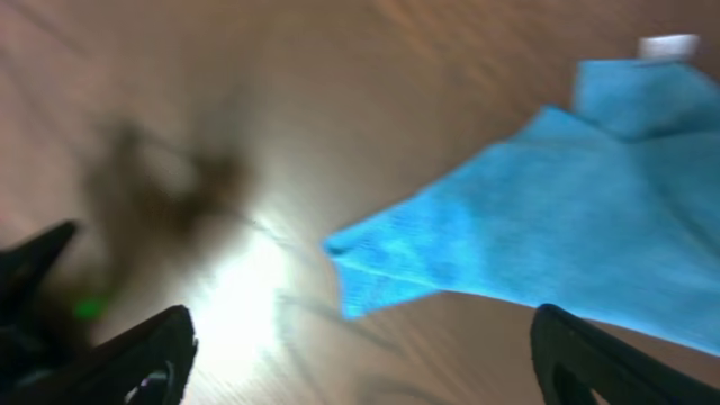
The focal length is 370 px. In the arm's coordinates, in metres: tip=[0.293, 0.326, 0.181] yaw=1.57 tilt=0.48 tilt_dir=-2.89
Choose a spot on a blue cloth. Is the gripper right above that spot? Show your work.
Blue cloth: pixel (568, 223)
Where the gripper would land: (388, 255)
Offset right in the image ≈ 0.131 m
Offset up in the image ≈ 0.026 m
Image right, in the arm's axes = (cos(yaw), sin(yaw)) = (cos(1.57), sin(1.57)) = (0.001, 1.000)
Image up, in the arm's axes = (-sin(yaw), cos(yaw)) = (-1.000, 0.001)
Move = offset right × image right + offset up × image up = 0.131 × (0.001, 1.000) + 0.026 × (-1.000, 0.001) = (-0.026, 0.131) m
New position = tip + move = (0.293, 0.326) + (-0.026, 0.131) = (0.267, 0.457) m
Distance to move = √((-0.026)² + 0.131²) = 0.134 m
Lined up (within 0.02 m)? 0.134 ≥ 0.02, so no
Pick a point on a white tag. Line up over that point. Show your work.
White tag: pixel (666, 48)
Where the gripper would land: (388, 255)
Offset right in the image ≈ 0.195 m
Offset up in the image ≈ 0.150 m
Image right, in the arm's axes = (cos(yaw), sin(yaw)) = (cos(1.57), sin(1.57)) = (0.001, 1.000)
Image up, in the arm's axes = (-sin(yaw), cos(yaw)) = (-1.000, 0.001)
Move = offset right × image right + offset up × image up = 0.195 × (0.001, 1.000) + 0.150 × (-1.000, 0.001) = (-0.150, 0.195) m
New position = tip + move = (0.293, 0.326) + (-0.150, 0.195) = (0.143, 0.521) m
Distance to move = √((-0.150)² + 0.195²) = 0.246 m
Lined up before moving (within 0.02 m)? 0.246 ≥ 0.02, so no
